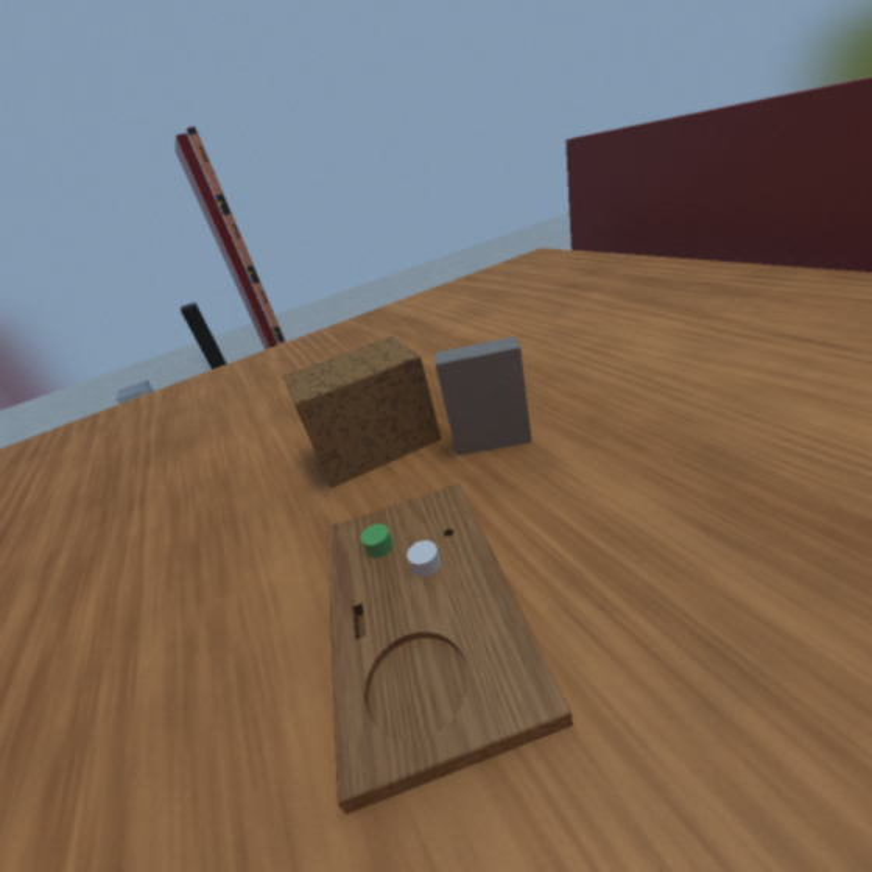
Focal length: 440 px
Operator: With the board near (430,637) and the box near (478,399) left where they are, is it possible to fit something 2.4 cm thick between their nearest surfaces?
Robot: Yes.
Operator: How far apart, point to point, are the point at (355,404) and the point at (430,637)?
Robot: ~13.3 cm.
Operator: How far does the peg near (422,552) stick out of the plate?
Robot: ~0.8 cm.
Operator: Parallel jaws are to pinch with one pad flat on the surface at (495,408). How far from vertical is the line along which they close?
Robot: ~90°.
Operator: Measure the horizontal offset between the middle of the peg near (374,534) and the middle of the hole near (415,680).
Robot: ~6.7 cm.
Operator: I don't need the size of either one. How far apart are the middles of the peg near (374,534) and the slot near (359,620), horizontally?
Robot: ~3.8 cm.
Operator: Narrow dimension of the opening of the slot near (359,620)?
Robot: ~0.4 cm.
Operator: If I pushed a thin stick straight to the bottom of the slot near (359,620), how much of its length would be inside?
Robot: ~0.7 cm.
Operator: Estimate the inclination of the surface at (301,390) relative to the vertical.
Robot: ~90°.
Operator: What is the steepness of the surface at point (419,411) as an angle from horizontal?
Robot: ~90°.
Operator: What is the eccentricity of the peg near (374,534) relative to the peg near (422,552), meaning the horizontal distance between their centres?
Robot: ~2.7 cm.
